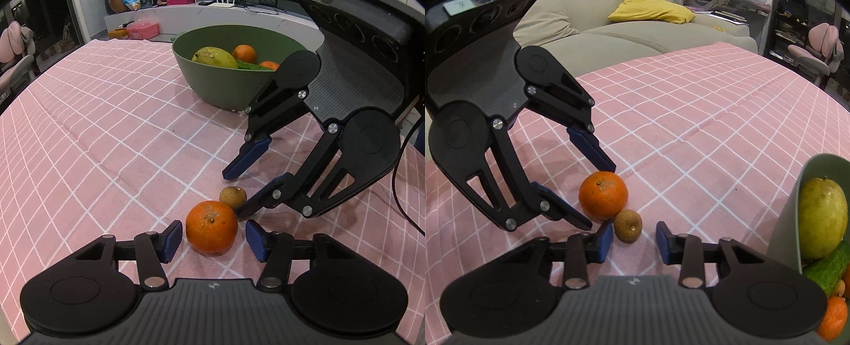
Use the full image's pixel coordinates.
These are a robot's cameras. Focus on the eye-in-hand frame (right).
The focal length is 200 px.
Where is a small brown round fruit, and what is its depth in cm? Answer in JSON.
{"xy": [628, 225], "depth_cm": 15.5}
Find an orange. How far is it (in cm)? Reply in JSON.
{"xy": [603, 196], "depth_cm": 15.7}
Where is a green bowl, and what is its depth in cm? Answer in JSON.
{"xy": [789, 212], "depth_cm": 9.7}
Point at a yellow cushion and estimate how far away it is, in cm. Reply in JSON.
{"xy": [651, 10], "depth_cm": 82.6}
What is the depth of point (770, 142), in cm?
24.2
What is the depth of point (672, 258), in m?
0.101
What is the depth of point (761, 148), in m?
0.234
